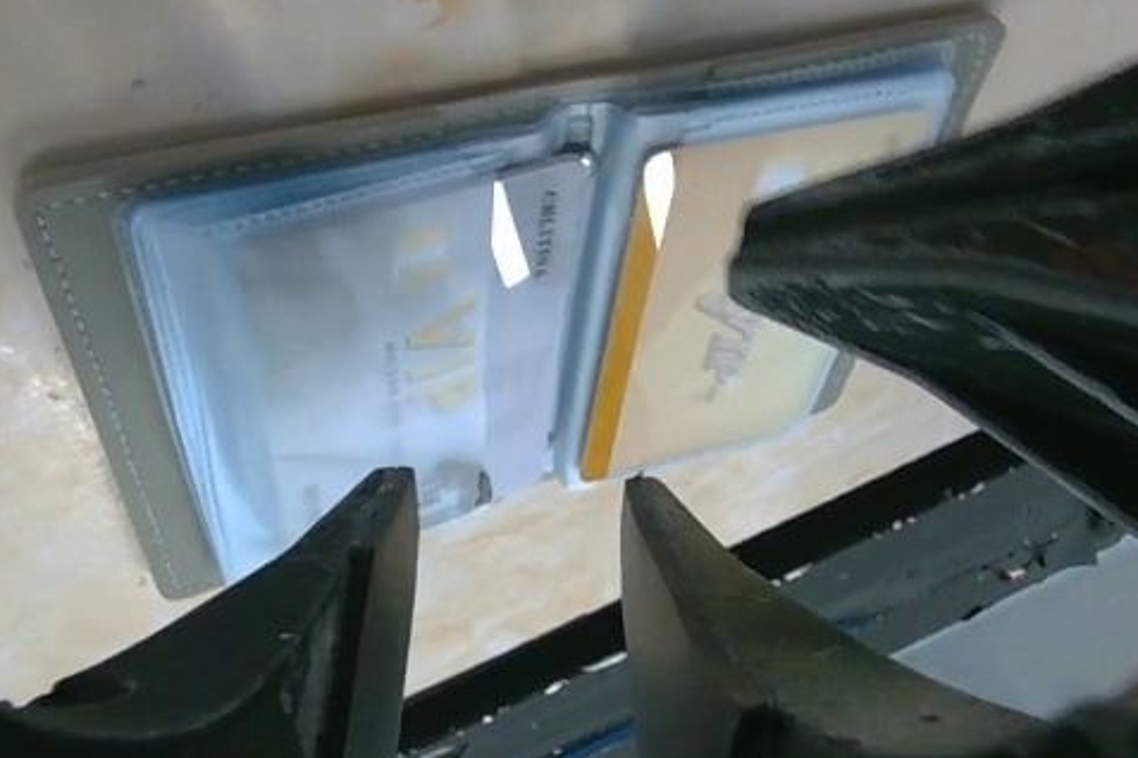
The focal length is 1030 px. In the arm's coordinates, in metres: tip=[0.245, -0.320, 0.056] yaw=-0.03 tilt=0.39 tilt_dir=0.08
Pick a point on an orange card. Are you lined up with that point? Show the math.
Orange card: at (690, 334)
Spot straight below the gripper: (433, 345)
Offset right in the image ≈ 0.048 m
Offset up in the image ≈ -0.014 m
Image right, in the arm's axes = (cos(yaw), sin(yaw)) = (cos(-0.03), sin(-0.03)) = (1.000, -0.030)
Image up, in the arm's axes = (-sin(yaw), cos(yaw)) = (0.030, 1.000)
Move = offset right · image right + offset up · image up = 0.048 · (1.000, -0.030) + (-0.014) · (0.030, 1.000) = (0.048, -0.015) m
Goal = tip + move = (0.245, -0.320) + (0.048, -0.015) = (0.293, -0.335) m
Distance to move = √(0.048² + (-0.015)²) = 0.050 m
Lined up (within 0.02 m)? 0.050 ≥ 0.02, so no
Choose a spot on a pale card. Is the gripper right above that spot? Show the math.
Pale card: at (354, 334)
Spot straight below the gripper: (433, 345)
Offset right in the image ≈ -0.013 m
Offset up in the image ≈ 0.008 m
Image right, in the arm's axes = (cos(yaw), sin(yaw)) = (cos(-0.03), sin(-0.03)) = (1.000, -0.030)
Image up, in the arm's axes = (-sin(yaw), cos(yaw)) = (0.030, 1.000)
Move = offset right · image right + offset up · image up = -0.013 · (1.000, -0.030) + 0.008 · (0.030, 1.000) = (-0.013, 0.008) m
Goal = tip + move = (0.245, -0.320) + (-0.013, 0.008) = (0.232, -0.312) m
Distance to move = √((-0.013)² + 0.008²) = 0.015 m
Lined up (within 0.02 m)? 0.015 < 0.02, so yes
